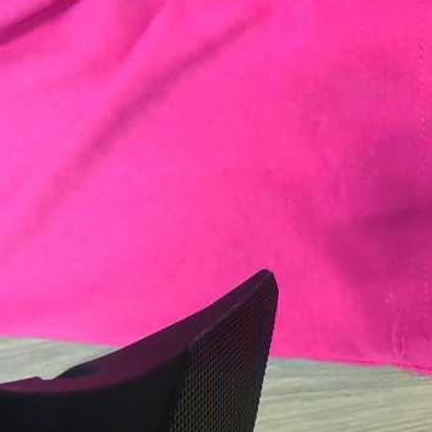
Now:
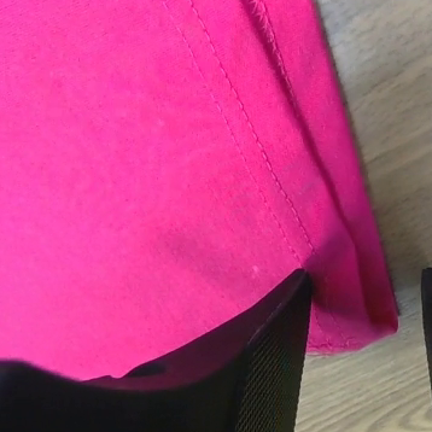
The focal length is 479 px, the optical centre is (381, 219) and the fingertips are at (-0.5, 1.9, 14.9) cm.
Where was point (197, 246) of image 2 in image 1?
[355, 266]
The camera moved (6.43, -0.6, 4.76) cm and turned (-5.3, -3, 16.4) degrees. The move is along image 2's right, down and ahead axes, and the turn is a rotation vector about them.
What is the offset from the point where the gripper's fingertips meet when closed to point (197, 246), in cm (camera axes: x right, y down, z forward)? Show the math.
Same point in image 1: (355, 266)
Lens distortion: small
With the camera's turn undone = (355, 266) rotated by (5.3, 3, -16.4) degrees = (388, 224)
Shift in x = 388 - 197 = 191 px
Pixels from centre = 388 - 381 = 7 px
Depth = (focal length * move right - pixels from centre * move ahead) / shift = (479 * 6.43 - 7 * 4.76) / 191 = (3079.97 - 33.32) / 191 = 3046.65 / 191 = 16.0 cm
Right of the camera = (x - centre x) * depth / focal length = (197 - 381) * 16.0 / 479 = -6.1 cm
Down from the camera = (y - centre y) * depth / focal length = (246 - 219) * 16.0 / 479 = 0.9 cm
Offset = (right, down, depth) - fingertips = (-6.1, 0.9, 16.0) - (-0.5, 1.9, 14.9) = (-5.6, -1.0, 1.1) cm
Is that point where the fingertips would close? no
